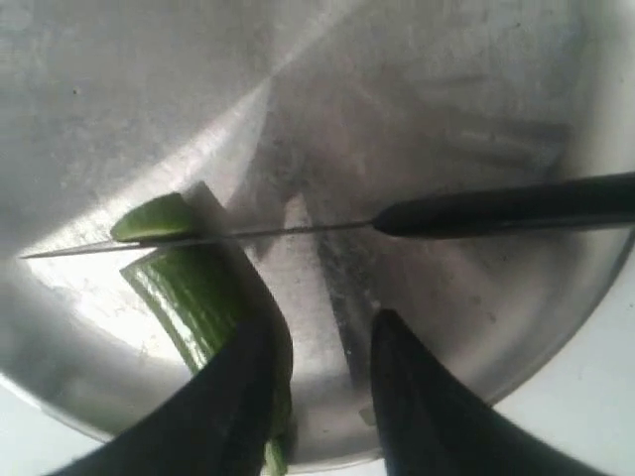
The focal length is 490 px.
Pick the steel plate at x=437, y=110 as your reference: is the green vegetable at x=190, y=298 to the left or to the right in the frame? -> left
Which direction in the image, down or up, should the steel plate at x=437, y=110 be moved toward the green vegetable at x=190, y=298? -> down
